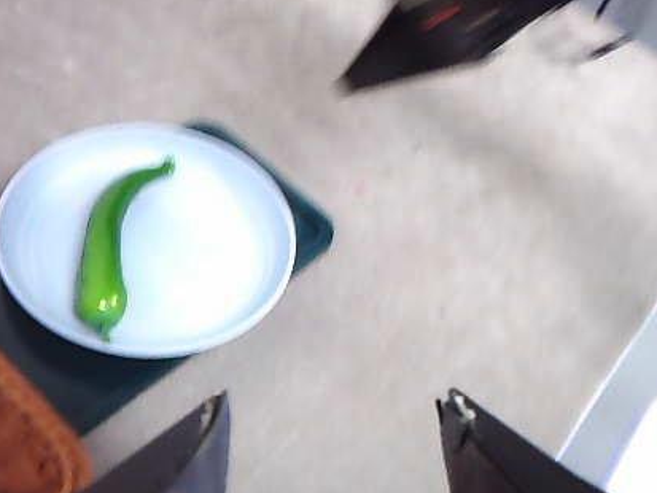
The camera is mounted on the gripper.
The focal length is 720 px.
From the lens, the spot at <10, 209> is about 50.0 centimetres away.
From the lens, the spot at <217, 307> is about 51.4 centimetres away.
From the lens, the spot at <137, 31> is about 68.9 centimetres away.
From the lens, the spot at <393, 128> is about 68.8 centimetres away.
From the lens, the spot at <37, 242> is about 50.8 centimetres away.
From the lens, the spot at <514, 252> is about 62.1 centimetres away.
